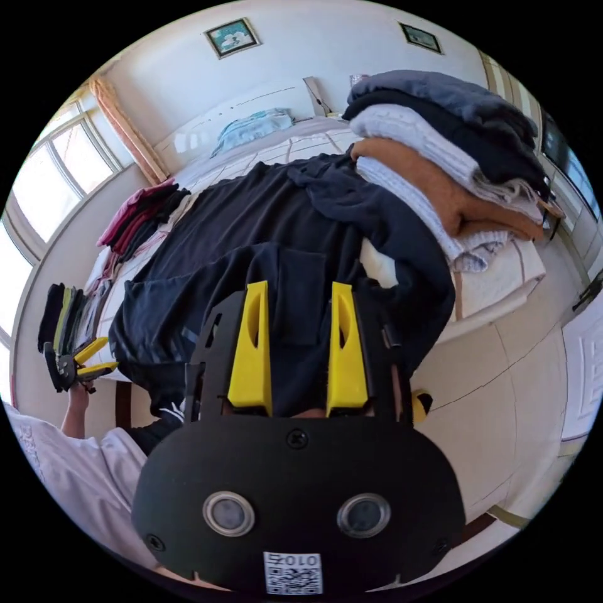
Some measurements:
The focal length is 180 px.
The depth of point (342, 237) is 30 cm.
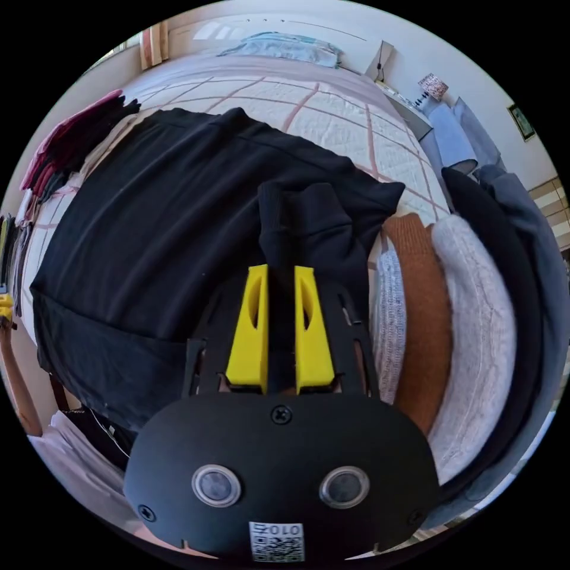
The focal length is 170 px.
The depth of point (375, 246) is 27 cm.
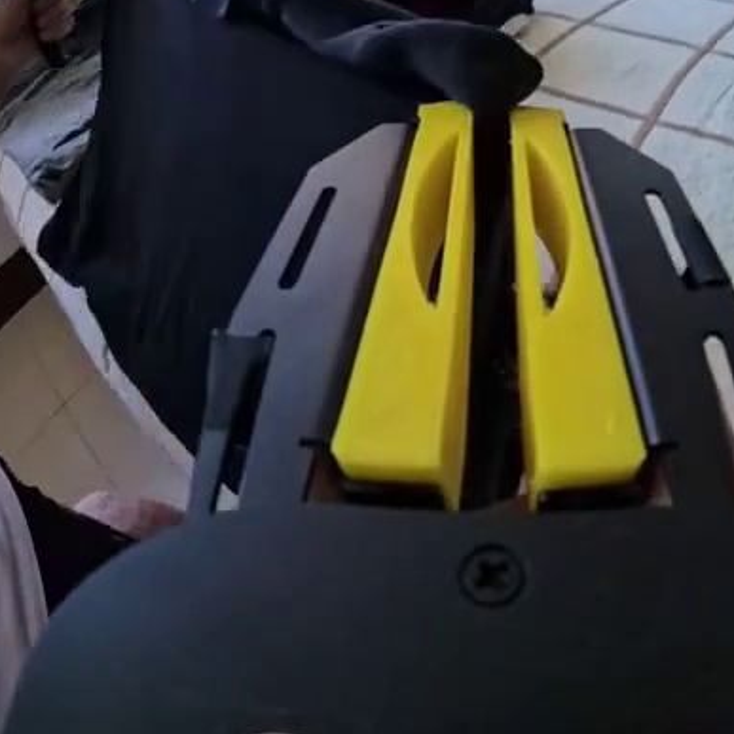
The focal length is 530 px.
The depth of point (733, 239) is 48 cm.
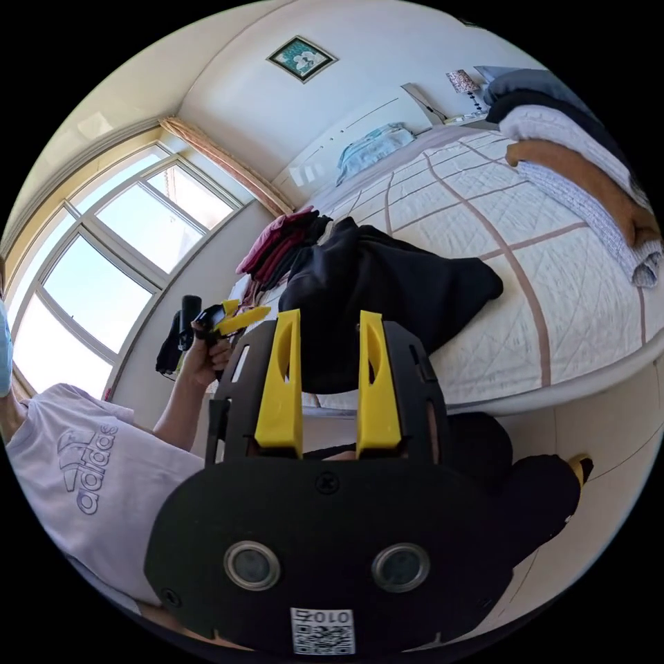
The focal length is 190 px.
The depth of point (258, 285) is 110 cm.
